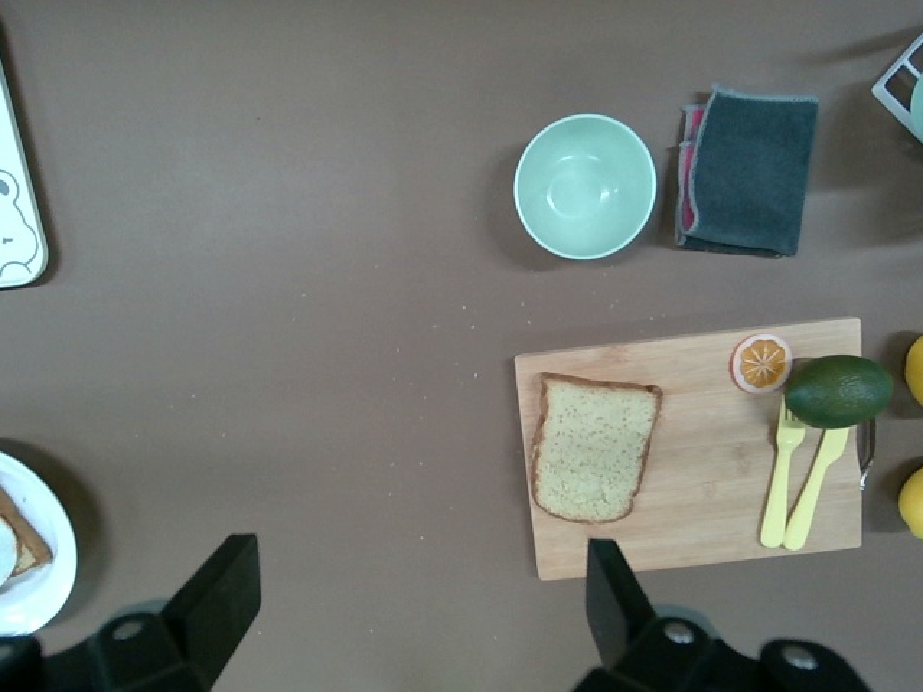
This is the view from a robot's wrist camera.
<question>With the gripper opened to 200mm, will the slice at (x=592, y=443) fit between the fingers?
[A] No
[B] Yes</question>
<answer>B</answer>
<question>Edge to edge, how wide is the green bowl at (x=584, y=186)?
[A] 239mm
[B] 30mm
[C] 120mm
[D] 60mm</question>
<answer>C</answer>
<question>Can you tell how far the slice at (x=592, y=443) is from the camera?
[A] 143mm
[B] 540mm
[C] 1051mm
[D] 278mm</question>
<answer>B</answer>
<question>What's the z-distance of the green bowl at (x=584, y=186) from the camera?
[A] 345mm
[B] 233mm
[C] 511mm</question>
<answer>C</answer>
